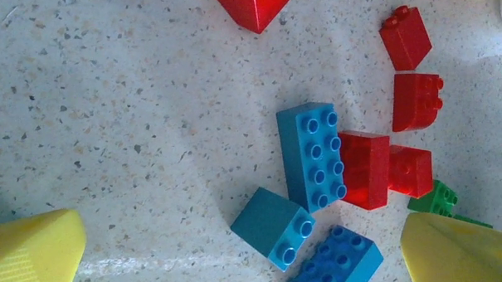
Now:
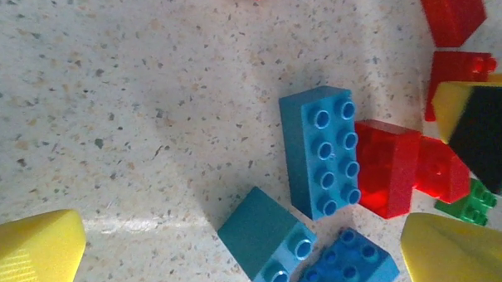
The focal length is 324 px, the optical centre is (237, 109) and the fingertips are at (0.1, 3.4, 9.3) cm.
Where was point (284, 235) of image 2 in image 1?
[289, 219]
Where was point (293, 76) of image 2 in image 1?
[286, 94]
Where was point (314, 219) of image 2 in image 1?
[310, 212]
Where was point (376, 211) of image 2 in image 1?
[359, 205]
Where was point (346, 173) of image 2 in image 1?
[334, 171]
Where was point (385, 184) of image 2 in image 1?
[365, 182]
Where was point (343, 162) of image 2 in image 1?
[331, 163]
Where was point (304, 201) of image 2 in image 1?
[301, 196]
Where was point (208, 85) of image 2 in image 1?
[221, 101]
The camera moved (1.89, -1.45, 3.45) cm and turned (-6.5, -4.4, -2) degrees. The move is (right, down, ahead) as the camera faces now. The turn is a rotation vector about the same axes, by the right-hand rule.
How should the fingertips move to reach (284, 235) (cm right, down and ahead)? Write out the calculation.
Same point in image 1: (289, 219)
Lens distortion: small
With the camera's turn undone = (289, 219) rotated by (6.5, 4.4, 2) degrees = (310, 183)
Disparity in y = 183 - 235 = -52 px
Pixels from centre = 183 - 109 = 74 px
Depth = (focal length · move down - pixels from centre · move ahead) / disparity = (324 · (-1.45) - 74 · 3.45) / (-52) = (-469.8 - 255.3) / (-52) = -725.1 / (-52) = 13.9 cm
Right of the camera = (x - centre x) · depth / focal length = (284 - 237) · 13.9 / 324 = 2.0 cm
Down from the camera = (y - centre y) · depth / focal length = (235 - 109) · 13.9 / 324 = 5.4 cm
From the fingertips = (right, down, depth) - fingertips = (2.0, 5.4, 13.9) - (0.1, 3.4, 9.3) = (1.9, 2.0, 4.6) cm
Between the fingers? no
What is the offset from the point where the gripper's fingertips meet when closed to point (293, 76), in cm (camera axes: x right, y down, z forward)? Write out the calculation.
Same point in image 1: (286, 94)
Lens distortion: small
With the camera's turn undone = (286, 94) rotated by (6.5, 4.4, 2) degrees = (314, 59)
Disparity in x = 314 - 293 = 21 px
Pixels from centre = 314 - 237 = 77 px
Depth = (focal length · move right - pixels from centre · move ahead) / disparity = (324 · 1.89 - 77 · 3.45) / 21 = (612.36 - 265.65) / 21 = 346.71 / 21 = 16.5 cm
Right of the camera = (x - centre x) · depth / focal length = (293 - 237) · 16.5 / 324 = 2.9 cm
Down from the camera = (y - centre y) · depth / focal length = (76 - 109) · 16.5 / 324 = -1.7 cm
From the fingertips = (right, down, depth) - fingertips = (2.9, -1.7, 16.5) - (0.1, 3.4, 9.3) = (2.8, -5.1, 7.2) cm
Between the fingers? no
